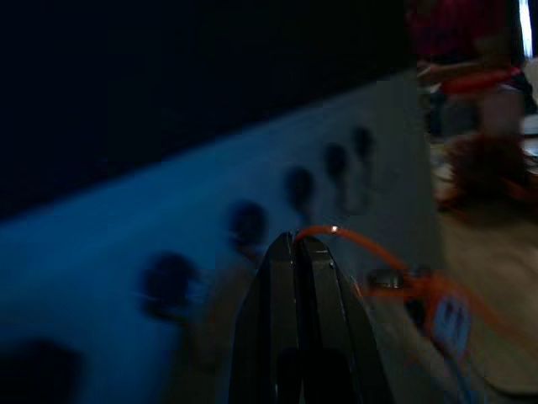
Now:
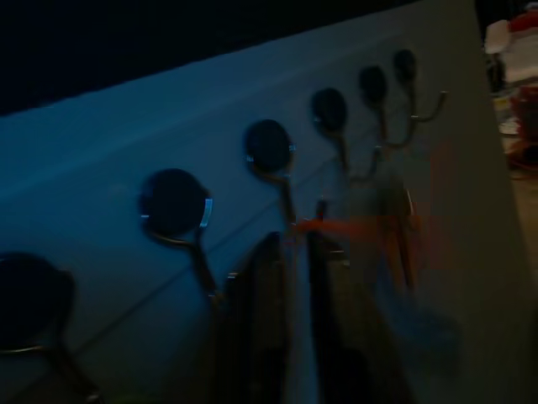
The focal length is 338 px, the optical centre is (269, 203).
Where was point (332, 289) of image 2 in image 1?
on the gripper
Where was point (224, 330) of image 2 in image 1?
on the gripper
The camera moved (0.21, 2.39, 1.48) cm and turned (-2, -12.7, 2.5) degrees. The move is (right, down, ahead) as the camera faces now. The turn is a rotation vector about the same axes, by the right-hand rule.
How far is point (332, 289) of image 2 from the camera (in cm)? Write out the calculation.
Same point in image 1: it moves with the camera, so can't triangulate
Depth by eye ≈ 7.7 cm
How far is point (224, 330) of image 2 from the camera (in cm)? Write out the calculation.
Same point in image 1: it moves with the camera, so can't triangulate
Depth by eye ≈ 7.0 cm
